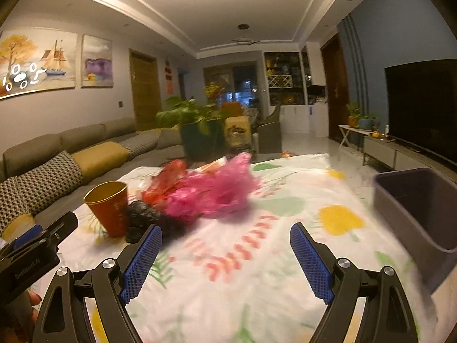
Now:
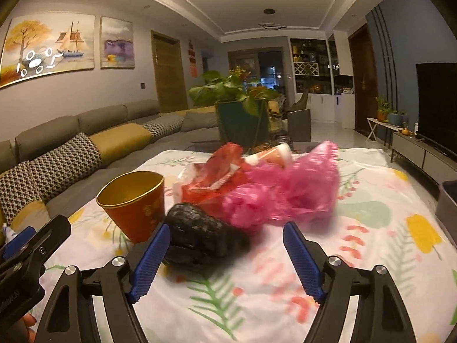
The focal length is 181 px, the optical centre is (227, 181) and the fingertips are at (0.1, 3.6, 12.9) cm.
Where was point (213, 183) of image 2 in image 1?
[164, 189]
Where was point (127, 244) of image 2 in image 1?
[104, 235]
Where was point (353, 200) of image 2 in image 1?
[273, 197]
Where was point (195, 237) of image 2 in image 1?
[142, 220]
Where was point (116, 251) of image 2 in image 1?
[96, 240]
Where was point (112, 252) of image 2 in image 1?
[94, 241]
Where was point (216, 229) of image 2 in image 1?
[156, 215]
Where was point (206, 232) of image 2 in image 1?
[150, 217]
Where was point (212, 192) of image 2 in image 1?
[160, 195]
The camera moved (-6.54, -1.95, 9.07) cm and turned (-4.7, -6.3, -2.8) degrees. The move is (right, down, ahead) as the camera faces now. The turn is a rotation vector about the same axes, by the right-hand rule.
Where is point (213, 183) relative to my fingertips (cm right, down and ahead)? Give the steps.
Same point in image 1: (164, 189)
Lens distortion: too large to triangulate
Depth by eye: about 24.0 cm
Right of the camera = (x - centre x) * depth / focal length = (213 - 227) * 24.0 / 181 = -1.9 cm
Down from the camera = (y - centre y) * depth / focal length = (183 - 181) * 24.0 / 181 = 0.3 cm
From the fingertips = (right, down, depth) - fingertips = (-1.9, 0.3, 24.0) - (0.1, 3.6, 12.9) = (-2.0, -3.3, 11.1) cm
Would closing now pinch that exact spot? no
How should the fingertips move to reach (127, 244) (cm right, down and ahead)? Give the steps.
Same point in image 1: (104, 235)
Lens distortion: too large to triangulate
Depth by eye: about 20.8 cm
Right of the camera: about -13.6 cm
Down from the camera: about 8.6 cm
From the fingertips = (right, down, depth) - fingertips = (-13.6, 8.6, 20.8) - (0.1, 3.6, 12.9) = (-13.7, 5.0, 7.9) cm
Would closing now pinch that exact spot? no
